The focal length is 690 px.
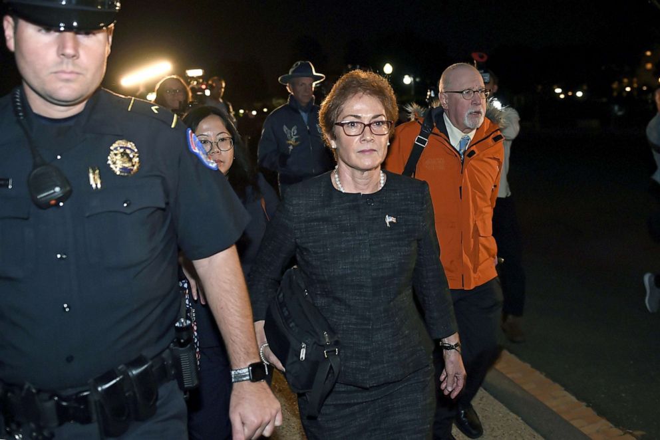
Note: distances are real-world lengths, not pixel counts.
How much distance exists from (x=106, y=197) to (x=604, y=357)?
4.88 m

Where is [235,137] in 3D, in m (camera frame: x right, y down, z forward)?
(-0.62, -0.54, 4.55)

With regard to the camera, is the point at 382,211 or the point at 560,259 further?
the point at 560,259

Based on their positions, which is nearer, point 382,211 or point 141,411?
point 141,411

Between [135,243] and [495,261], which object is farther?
[495,261]

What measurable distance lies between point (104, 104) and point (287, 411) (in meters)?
3.19

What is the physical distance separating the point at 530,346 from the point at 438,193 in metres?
2.56

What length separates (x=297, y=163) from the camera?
27.1ft

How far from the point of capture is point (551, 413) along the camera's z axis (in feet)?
16.1

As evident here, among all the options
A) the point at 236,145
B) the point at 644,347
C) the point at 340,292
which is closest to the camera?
the point at 340,292

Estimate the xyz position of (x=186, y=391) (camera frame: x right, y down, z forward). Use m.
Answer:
(-0.57, 0.68, 2.73)

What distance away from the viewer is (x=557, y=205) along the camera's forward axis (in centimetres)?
1411

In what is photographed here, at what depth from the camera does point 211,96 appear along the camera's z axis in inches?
462

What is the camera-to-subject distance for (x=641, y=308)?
23.8ft

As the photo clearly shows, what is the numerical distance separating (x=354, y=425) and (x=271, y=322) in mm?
614

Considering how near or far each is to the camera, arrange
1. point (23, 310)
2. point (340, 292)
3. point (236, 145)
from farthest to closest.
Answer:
point (236, 145)
point (340, 292)
point (23, 310)

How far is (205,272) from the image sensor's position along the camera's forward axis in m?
2.72

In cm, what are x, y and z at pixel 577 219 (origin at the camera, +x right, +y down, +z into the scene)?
(444, -1, 1237)

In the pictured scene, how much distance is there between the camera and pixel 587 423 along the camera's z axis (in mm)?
4734

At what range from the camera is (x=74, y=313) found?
7.72ft

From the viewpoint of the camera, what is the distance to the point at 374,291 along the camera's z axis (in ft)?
10.4

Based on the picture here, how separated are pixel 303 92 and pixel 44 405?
6.41 metres

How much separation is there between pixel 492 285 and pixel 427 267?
130cm
